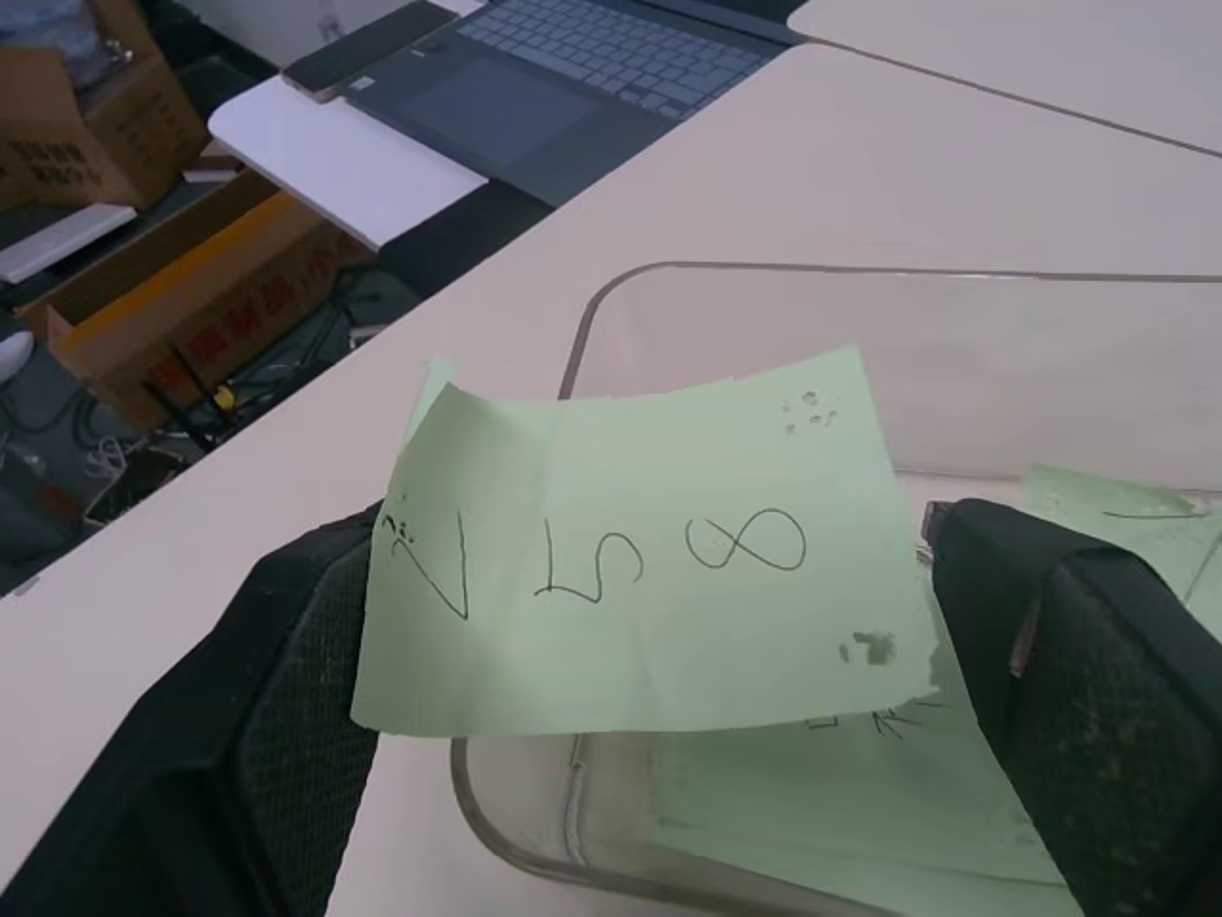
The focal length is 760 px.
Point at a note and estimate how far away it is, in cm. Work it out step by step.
Position in the image: (684, 558)
Edges: (370, 577), (912, 527)
Span in the image = sqrt((912 - 370)^2 + (577 - 527)^2) = 544 px
Physical span: about 6.2 cm
Depth = focal length * physical span / span in the image = 760 * 6.2 / 544 = 8.7 cm
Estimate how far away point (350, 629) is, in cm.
7.6
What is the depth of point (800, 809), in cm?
12.4
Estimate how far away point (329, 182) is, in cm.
52.1
